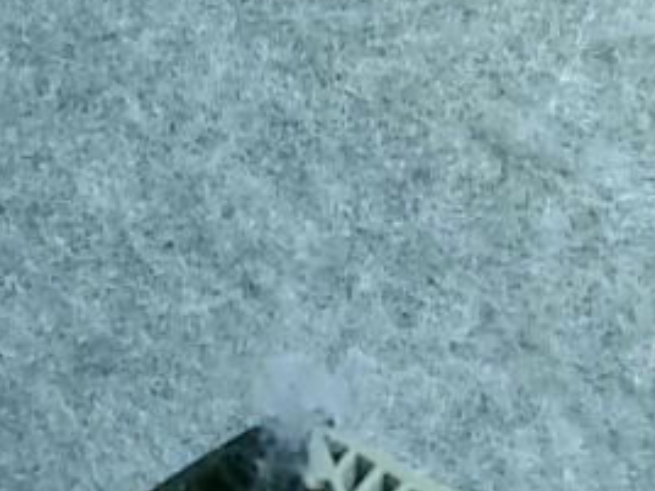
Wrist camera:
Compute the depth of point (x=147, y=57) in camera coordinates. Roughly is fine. 7 inches
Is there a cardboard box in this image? no
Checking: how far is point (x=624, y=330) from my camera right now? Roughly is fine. 7 inches
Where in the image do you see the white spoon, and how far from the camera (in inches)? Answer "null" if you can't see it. null
